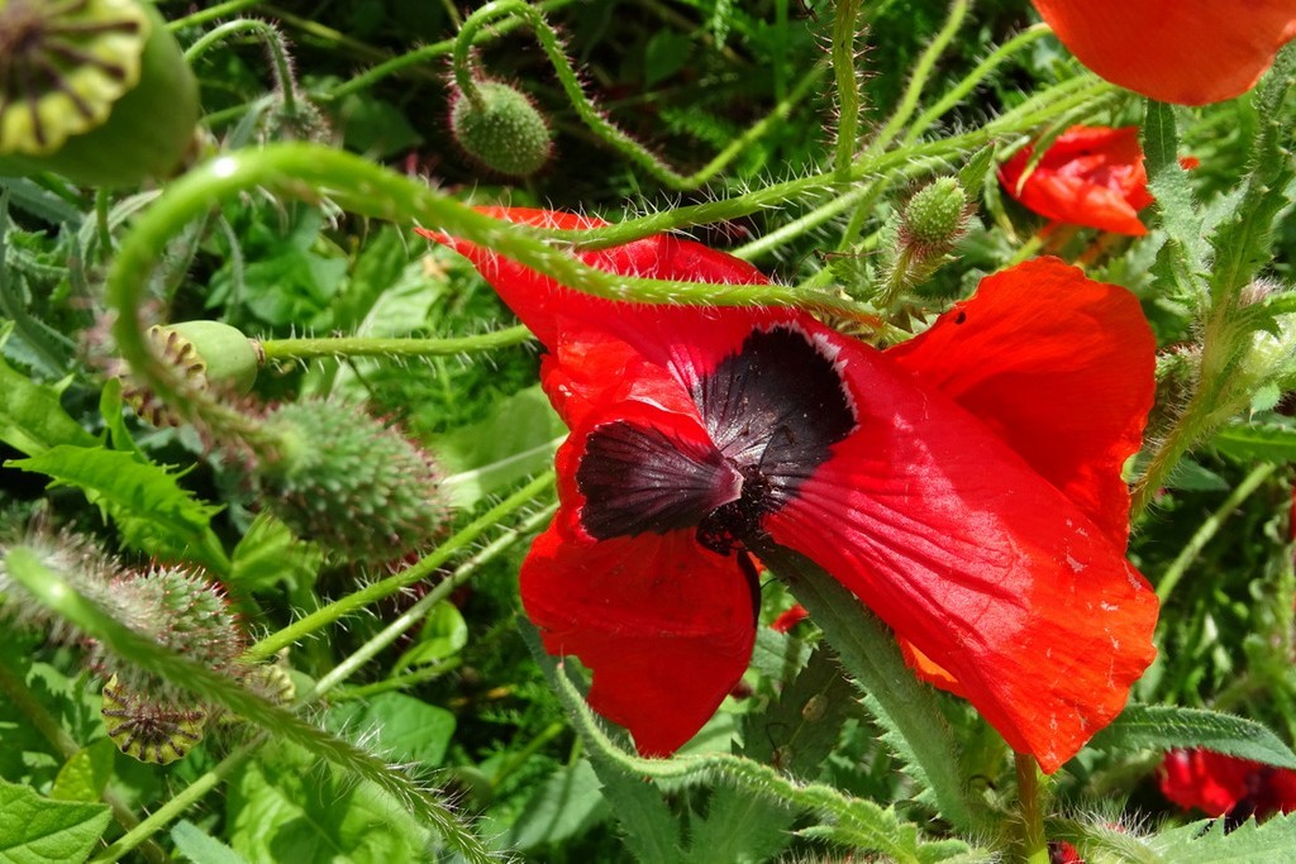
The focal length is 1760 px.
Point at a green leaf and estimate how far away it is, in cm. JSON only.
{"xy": [137, 501], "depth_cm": 26.7}
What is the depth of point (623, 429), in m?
0.24
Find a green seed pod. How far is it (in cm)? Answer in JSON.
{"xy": [349, 482], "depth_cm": 22.4}
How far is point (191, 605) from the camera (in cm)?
24.5
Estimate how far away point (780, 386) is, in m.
0.26
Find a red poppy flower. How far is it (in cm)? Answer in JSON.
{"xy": [841, 485], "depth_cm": 24.6}
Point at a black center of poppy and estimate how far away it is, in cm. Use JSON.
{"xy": [743, 450], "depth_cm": 25.1}
